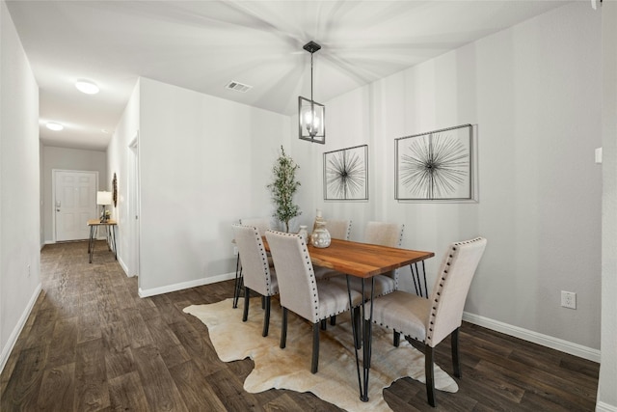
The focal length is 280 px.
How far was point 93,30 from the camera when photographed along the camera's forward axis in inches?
94.0

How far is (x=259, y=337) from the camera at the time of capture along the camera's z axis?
2.31 metres

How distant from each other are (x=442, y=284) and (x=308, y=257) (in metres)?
0.79

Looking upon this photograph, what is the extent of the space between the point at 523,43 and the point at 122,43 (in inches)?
139

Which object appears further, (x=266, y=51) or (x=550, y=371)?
(x=266, y=51)

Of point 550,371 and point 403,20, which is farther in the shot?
point 403,20

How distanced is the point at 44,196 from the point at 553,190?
994 centimetres

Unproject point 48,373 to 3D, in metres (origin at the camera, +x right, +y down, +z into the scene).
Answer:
(-1.73, 1.12, 1.83)

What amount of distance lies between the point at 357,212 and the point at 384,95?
1476 mm

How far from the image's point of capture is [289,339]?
7.44 ft

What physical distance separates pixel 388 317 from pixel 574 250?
1.55m

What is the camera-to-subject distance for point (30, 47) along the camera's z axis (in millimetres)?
2646

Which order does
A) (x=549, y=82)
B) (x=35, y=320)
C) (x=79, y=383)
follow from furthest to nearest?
(x=35, y=320), (x=549, y=82), (x=79, y=383)

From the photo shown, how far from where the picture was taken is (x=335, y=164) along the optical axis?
13.0 ft

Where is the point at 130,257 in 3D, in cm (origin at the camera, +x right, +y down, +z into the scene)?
(-266, 76, 412)

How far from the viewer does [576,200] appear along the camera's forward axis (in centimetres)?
203

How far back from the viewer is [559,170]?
6.91 ft

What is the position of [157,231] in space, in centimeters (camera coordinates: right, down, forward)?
(-185, 31, 338)

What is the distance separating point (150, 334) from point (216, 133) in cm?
262

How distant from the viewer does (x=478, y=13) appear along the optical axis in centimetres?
217

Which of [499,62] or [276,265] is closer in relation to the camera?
[276,265]

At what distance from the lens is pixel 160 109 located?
3.42m

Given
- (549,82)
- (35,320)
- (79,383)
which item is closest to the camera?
(79,383)
